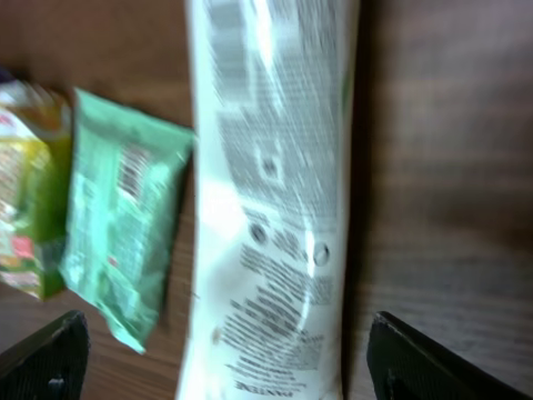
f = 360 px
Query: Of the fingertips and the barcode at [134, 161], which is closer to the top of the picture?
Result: the barcode at [134, 161]
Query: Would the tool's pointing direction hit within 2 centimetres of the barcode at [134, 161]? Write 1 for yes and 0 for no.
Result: 0
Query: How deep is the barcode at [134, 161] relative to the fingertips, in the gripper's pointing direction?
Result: 93 millimetres
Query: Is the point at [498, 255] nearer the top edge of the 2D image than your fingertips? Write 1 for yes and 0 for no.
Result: 1
